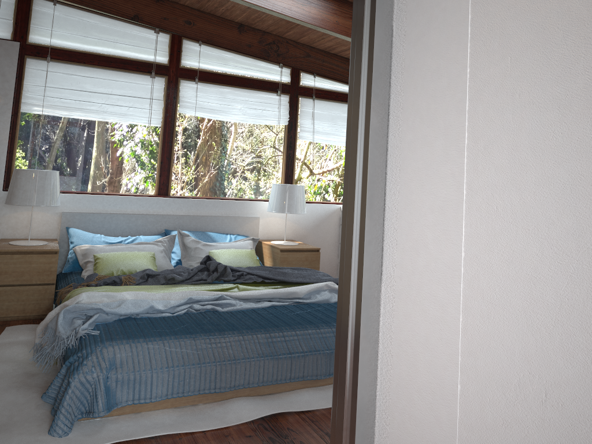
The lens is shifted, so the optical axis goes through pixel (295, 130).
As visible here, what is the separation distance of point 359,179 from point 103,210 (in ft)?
13.2

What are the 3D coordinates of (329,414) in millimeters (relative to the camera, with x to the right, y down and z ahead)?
(166, 1416, 2517)

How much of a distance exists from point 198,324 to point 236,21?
344 cm

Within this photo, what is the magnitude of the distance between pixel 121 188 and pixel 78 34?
149 cm

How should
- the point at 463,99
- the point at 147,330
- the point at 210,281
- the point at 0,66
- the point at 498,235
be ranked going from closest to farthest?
the point at 498,235 → the point at 463,99 → the point at 147,330 → the point at 210,281 → the point at 0,66

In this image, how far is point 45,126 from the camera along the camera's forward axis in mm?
4546

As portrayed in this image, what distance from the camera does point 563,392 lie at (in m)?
0.70

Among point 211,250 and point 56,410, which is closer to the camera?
point 56,410

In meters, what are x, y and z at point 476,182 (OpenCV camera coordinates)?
(0.31, 0.09, 0.87)

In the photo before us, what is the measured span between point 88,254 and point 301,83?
2869 mm

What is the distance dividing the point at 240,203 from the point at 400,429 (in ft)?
14.0

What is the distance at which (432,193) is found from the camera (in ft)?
3.18

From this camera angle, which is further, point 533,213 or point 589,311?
point 533,213

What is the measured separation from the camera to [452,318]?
2.92 ft

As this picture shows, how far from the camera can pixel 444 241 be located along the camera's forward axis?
3.04 ft

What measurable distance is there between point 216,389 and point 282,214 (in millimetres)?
2914

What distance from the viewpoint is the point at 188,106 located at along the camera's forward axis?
509 cm

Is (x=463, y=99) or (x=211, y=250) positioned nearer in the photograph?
(x=463, y=99)

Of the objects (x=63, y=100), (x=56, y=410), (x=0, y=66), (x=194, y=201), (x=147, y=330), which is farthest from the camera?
(x=194, y=201)

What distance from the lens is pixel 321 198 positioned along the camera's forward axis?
5.78 m

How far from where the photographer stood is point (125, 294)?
3.06 meters

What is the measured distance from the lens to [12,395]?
243cm

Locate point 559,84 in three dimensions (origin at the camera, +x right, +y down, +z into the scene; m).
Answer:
(0.39, -0.07, 0.75)
